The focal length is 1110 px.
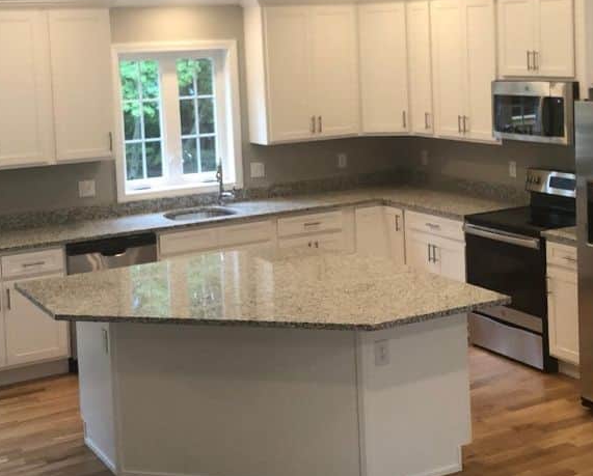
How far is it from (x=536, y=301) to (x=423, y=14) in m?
2.26

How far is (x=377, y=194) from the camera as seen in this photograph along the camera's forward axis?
26.9 ft

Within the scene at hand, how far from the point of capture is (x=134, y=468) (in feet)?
17.5

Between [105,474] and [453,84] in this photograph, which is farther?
[453,84]

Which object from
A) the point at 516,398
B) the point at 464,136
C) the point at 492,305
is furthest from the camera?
the point at 464,136

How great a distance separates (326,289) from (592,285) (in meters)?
1.52

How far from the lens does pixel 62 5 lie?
7057mm

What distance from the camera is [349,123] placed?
8073 millimetres

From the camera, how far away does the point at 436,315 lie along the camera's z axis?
463cm

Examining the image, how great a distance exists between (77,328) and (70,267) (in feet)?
4.67

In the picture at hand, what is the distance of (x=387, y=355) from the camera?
482 centimetres

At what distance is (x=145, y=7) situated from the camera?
7.65 metres

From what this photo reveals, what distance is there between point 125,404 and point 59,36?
9.22ft

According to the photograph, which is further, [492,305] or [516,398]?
[516,398]

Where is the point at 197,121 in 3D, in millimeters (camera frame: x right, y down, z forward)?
(-715, -845, 8137)

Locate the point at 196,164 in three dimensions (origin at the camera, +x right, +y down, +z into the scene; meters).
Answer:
(-0.73, -0.54, 8.19)

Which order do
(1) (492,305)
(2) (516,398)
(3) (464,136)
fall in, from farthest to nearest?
1. (3) (464,136)
2. (2) (516,398)
3. (1) (492,305)

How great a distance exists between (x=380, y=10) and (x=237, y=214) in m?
1.79

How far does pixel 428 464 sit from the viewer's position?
5057 mm

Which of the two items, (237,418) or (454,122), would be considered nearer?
(237,418)

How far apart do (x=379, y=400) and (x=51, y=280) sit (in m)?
1.80

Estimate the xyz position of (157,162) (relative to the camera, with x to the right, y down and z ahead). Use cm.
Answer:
(-99, -54, 804)

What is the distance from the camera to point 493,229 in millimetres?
6781
